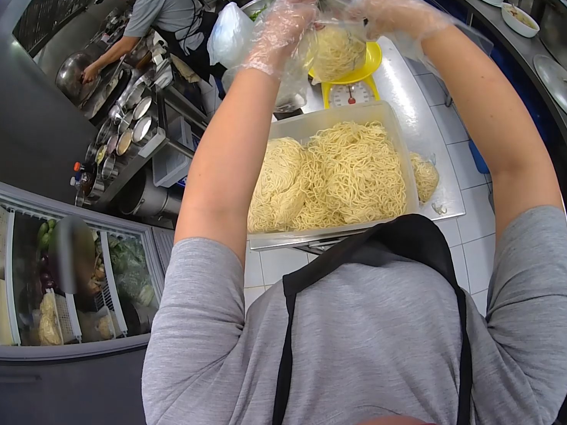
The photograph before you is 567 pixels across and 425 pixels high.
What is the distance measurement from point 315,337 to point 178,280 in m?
0.121

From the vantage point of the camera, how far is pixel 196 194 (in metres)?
0.216

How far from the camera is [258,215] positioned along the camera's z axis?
1.517 ft

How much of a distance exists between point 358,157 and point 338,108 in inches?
5.57

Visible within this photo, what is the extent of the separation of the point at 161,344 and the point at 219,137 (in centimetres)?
19.3

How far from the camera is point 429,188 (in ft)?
1.316

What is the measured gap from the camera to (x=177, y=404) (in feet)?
0.355

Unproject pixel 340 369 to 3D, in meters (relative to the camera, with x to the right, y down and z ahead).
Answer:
(0.043, 0.121, 0.149)

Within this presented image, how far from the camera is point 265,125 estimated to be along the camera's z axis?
0.815 feet

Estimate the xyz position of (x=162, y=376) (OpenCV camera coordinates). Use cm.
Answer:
(-8.8, 11.8, 12.3)

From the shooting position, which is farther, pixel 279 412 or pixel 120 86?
pixel 120 86

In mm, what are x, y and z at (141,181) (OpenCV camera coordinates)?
(-801, -179, 1158)

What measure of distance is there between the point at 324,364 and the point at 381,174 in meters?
0.343

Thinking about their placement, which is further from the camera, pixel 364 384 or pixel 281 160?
pixel 281 160

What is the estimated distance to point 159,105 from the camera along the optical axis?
870mm

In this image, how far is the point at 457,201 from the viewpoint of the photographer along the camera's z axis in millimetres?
404

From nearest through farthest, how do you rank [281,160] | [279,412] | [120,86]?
[279,412] → [281,160] → [120,86]

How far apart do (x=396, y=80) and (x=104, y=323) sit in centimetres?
141.6

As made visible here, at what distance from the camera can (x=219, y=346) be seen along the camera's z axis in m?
0.155

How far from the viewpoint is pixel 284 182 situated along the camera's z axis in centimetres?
46.3

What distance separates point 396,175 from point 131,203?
4.461ft

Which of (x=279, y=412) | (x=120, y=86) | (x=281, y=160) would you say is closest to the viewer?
(x=279, y=412)
